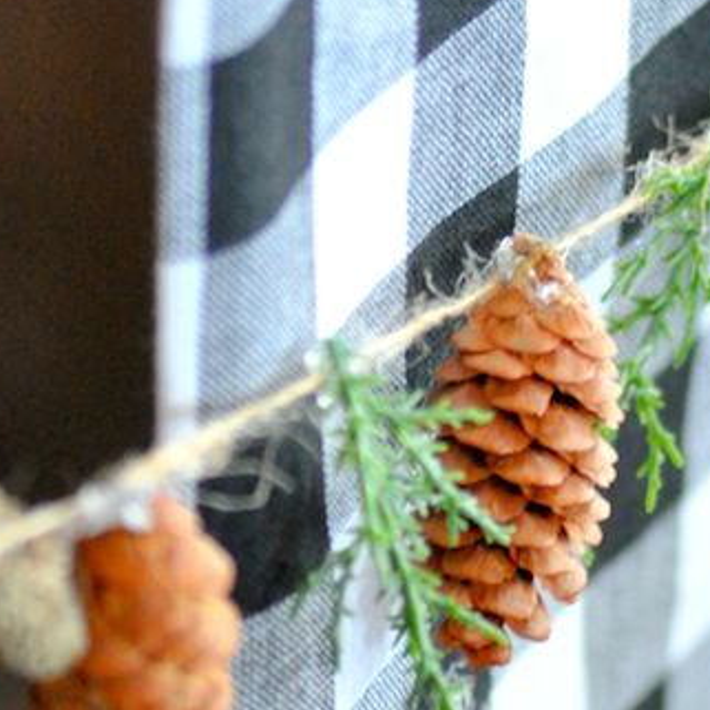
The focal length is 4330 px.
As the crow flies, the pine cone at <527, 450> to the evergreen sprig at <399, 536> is 2.4 centimeters.
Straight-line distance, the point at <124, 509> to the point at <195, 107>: 4.9 centimeters.
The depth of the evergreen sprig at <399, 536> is 54.8 centimeters.
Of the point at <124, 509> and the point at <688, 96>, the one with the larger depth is the point at <688, 96>.
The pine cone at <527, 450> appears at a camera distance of 56.1 centimeters.
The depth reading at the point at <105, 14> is 56.6 centimeters.
